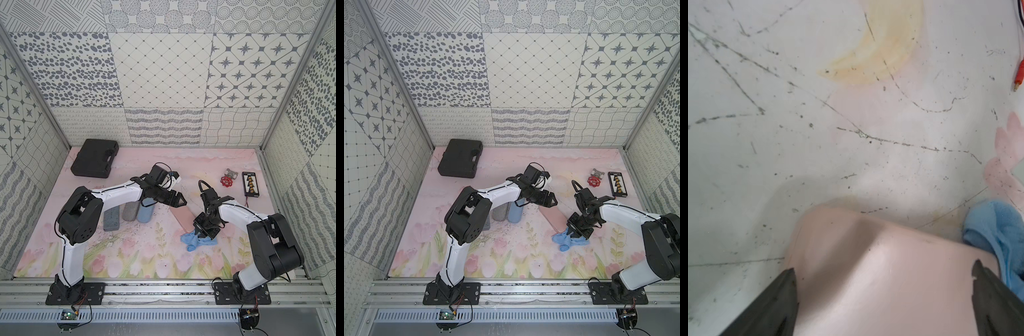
Estimate the camera's range to the spot at pixel (903, 42). In cm, please. Just the number.

16.8

Judge whether the spot at pixel (977, 159) lies more than 10 centimetres away from the camera.

yes

How far does the spot at pixel (1020, 96) lie from the point of view of this shot? In cm, please. Just the number.

24.5

How far from the spot at pixel (977, 159) is the spot at pixel (790, 310)? In cm, please. Just the number.

19.2

Is the spot at pixel (719, 31) nearer to the point the photo was taken from than the spot at pixel (912, 2)?

yes

How long would a straight line from the spot at pixel (1020, 96) to the spot at pixel (861, 2) be? In cm, please. Just the number.

21.9

Please report how much more distance separates the camera from the spot at pixel (861, 2) than from the spot at pixel (790, 310). In cm, please. Just the number.

6.1

